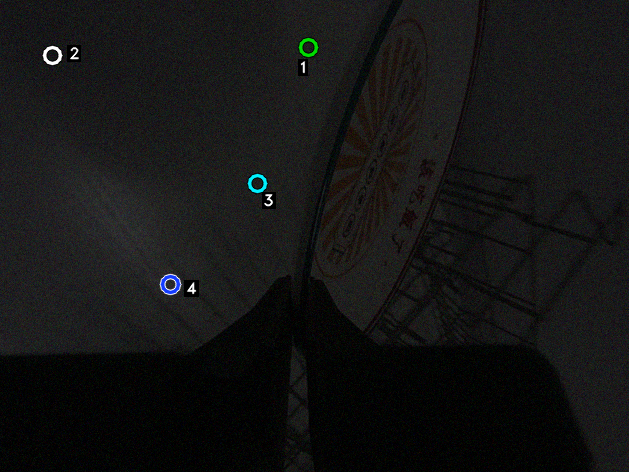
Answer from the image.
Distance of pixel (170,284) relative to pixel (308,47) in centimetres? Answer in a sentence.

They're about 25.9 centimeters apart.

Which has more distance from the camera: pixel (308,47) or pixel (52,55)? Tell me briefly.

Pixel (308,47), by depth.

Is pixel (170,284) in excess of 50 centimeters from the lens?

No.

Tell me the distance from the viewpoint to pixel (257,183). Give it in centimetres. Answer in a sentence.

The camera is 38.4 centimeters from pixel (257,183).

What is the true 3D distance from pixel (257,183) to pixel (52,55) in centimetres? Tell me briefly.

18.7 centimeters or so.

